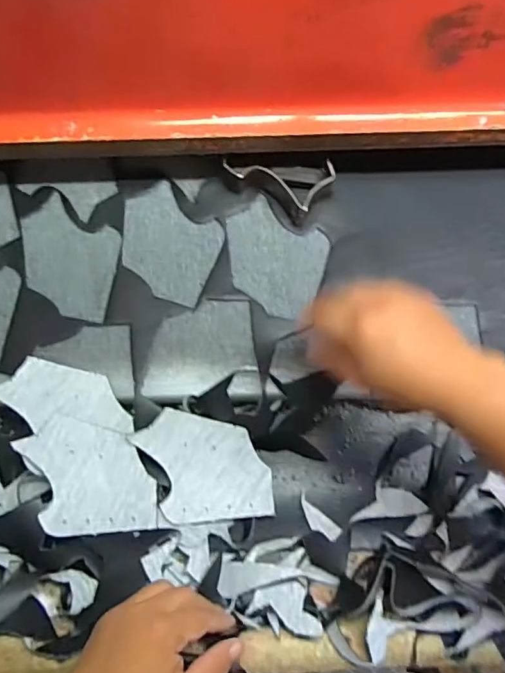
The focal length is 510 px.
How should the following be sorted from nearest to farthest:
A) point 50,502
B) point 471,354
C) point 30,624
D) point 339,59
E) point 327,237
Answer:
point 471,354
point 30,624
point 50,502
point 339,59
point 327,237

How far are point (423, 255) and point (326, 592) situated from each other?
0.336 meters

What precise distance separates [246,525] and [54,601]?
0.581 feet

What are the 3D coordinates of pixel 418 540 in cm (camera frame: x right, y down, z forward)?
(14.8, 18.3, 44.7)

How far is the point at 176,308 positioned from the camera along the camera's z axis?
50.1cm

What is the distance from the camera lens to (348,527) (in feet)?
1.500

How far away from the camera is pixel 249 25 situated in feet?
1.609

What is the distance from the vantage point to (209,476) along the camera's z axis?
1.493ft

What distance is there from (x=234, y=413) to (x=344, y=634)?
0.673 ft

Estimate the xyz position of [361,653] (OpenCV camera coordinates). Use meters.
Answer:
(0.085, 0.248, 0.384)

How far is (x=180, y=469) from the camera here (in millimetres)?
453

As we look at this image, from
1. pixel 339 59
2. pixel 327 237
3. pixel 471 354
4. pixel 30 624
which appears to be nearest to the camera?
pixel 471 354

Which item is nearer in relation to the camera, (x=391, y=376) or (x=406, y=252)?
(x=391, y=376)

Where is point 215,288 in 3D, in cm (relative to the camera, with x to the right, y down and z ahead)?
(-3.7, -4.7, 51.0)

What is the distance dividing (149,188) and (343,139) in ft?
0.663

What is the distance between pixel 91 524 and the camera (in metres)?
0.431

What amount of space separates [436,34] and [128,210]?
12.45 inches

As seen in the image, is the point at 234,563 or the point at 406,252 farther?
the point at 406,252

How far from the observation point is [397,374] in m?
0.353

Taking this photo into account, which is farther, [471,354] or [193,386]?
[193,386]

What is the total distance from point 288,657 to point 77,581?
0.607 ft

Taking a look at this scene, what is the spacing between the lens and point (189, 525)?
444 mm

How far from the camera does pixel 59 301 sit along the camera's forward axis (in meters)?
0.493
